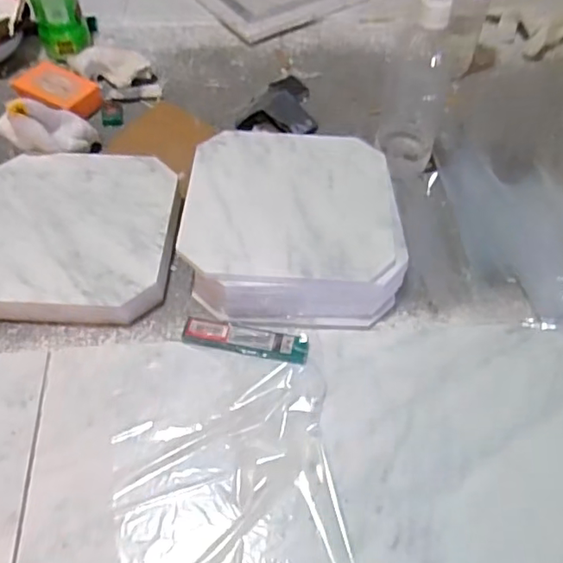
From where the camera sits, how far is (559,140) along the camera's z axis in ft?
2.440

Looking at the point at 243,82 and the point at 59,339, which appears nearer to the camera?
the point at 59,339

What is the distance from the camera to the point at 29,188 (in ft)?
1.973

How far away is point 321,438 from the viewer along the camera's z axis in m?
0.479

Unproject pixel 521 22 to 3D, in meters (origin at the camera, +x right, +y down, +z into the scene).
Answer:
(0.372, -0.400, 0.891)

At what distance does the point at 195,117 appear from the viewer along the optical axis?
734mm

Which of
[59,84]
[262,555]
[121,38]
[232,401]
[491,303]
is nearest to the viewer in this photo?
[262,555]

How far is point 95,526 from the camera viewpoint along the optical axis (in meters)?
0.435

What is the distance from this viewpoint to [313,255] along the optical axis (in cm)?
52.3

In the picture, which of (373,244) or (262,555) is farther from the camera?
(373,244)

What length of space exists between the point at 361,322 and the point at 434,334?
71 mm

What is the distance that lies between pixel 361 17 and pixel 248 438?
0.711 metres

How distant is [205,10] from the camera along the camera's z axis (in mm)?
898

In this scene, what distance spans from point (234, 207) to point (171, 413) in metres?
0.199

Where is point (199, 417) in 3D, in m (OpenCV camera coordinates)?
(-0.069, 0.115, 0.485)

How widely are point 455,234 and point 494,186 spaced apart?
102 millimetres

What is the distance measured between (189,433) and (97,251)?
20.3 cm

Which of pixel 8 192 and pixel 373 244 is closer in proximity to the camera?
pixel 373 244

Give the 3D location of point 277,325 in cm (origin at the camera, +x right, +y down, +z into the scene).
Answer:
(-0.4, 4.0, 52.9)

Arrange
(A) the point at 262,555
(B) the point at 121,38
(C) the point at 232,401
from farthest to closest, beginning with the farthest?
1. (B) the point at 121,38
2. (C) the point at 232,401
3. (A) the point at 262,555

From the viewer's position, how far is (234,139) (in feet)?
2.060

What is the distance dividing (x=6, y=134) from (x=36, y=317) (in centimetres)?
22.3

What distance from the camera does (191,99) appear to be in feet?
2.538
